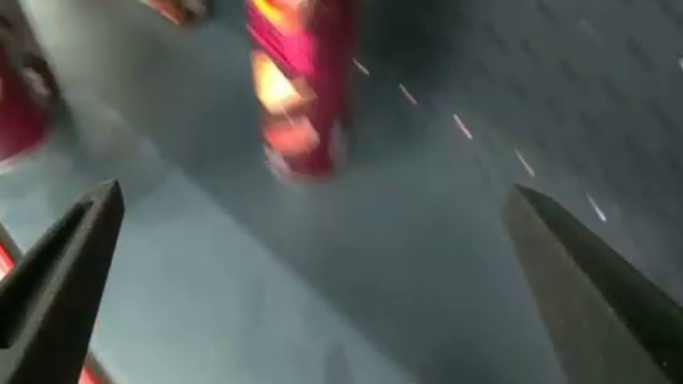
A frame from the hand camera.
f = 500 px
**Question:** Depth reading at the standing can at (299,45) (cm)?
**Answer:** 29.5

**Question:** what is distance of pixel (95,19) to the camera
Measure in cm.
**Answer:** 51.3

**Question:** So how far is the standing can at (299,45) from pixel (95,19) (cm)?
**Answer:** 33.5

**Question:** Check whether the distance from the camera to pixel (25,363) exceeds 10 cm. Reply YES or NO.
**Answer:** NO.

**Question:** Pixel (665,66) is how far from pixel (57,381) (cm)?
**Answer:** 29.5

